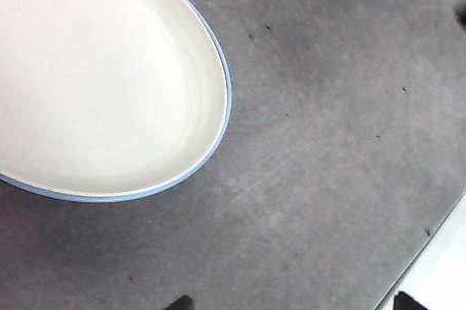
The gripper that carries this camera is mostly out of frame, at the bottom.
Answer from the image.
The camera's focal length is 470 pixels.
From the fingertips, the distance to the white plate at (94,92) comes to 26.2 centimeters.
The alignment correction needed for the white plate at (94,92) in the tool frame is 13.8 centimeters left and 2.3 centimeters up.
